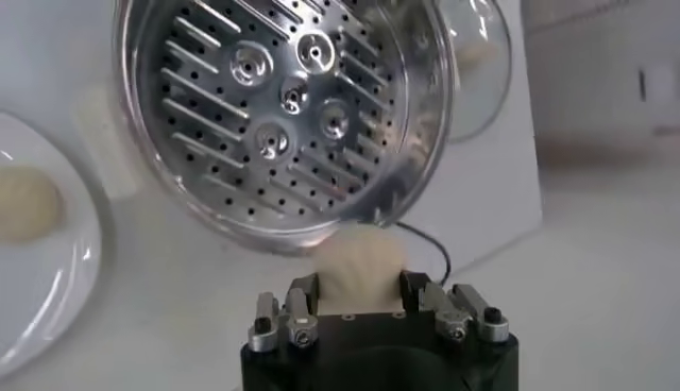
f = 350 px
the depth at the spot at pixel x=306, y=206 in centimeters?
Approx. 38.9 centimeters.
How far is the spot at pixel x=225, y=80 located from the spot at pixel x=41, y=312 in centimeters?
Approx. 34.9 centimeters.
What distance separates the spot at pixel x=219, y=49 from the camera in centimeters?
Approx. 32.6 centimeters.
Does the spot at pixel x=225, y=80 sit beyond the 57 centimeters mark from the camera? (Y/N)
N.
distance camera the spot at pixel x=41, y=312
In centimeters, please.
Approx. 40.3 centimeters.
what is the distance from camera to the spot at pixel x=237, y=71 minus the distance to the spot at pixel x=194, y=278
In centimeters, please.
Approx. -15.2 centimeters.
